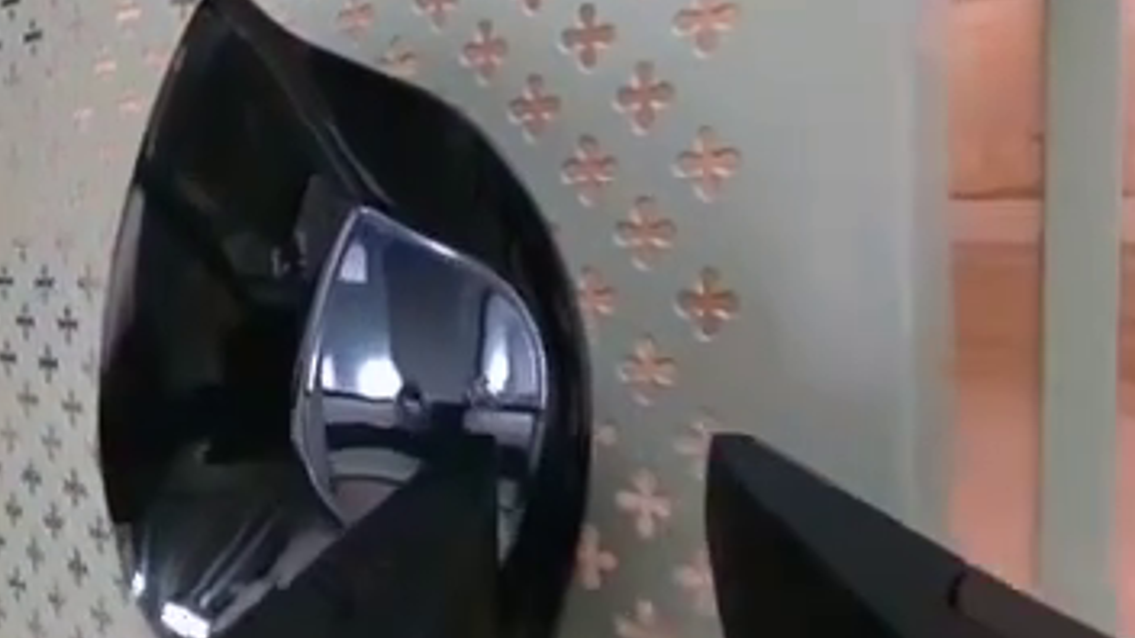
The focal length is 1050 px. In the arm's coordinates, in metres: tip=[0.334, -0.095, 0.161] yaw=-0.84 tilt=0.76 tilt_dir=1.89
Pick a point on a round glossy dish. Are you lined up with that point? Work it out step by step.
Round glossy dish: pixel (336, 407)
Going straight down, the gripper lands at: (1046, 330)
Offset right in the image: about -0.024 m
Offset up in the image: about 0.007 m (measured parallel to the ground, though from here the point appears below the landing spot)
Image right, in the arm's axes = (cos(yaw), sin(yaw)) = (cos(-0.84), sin(-0.84)) = (0.667, -0.745)
Image up, in the arm's axes = (-sin(yaw), cos(yaw)) = (0.745, 0.667)
Move = offset right * image right + offset up * image up = -0.024 * (0.667, -0.745) + 0.007 * (0.745, 0.667) = (-0.011, 0.023) m
New position = tip + move = (0.334, -0.095) + (-0.011, 0.023) = (0.323, -0.072) m
Length of the move = sqrt((-0.011)^2 + 0.023^2) = 0.025 m
Lined up (within 0.02 m)? 0.025 >= 0.02, so no
